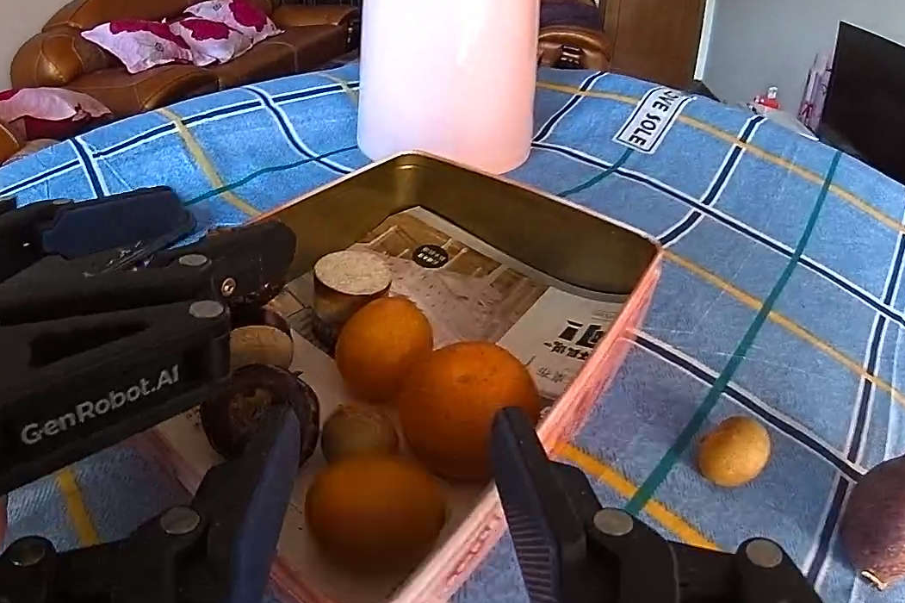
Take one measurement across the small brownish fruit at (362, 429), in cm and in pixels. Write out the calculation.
Actual size ≈ 2.5 cm
Edge pixels: (321, 436), (395, 424)
Size in the image = √((395 − 321)² + (436 − 424)²) = 75 px
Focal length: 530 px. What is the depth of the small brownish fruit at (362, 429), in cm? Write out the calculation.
Depth = focal length × actual size ÷ size in the image = 530 × 2.5 ÷ 75 = 17.7 cm
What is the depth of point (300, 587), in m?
0.11
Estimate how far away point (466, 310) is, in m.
0.25
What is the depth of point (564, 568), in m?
0.06
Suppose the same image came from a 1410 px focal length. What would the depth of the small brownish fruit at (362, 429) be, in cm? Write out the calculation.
Depth = focal length × actual size ÷ size in the image = 1410 × 2.5 ÷ 75 = 47.0 cm
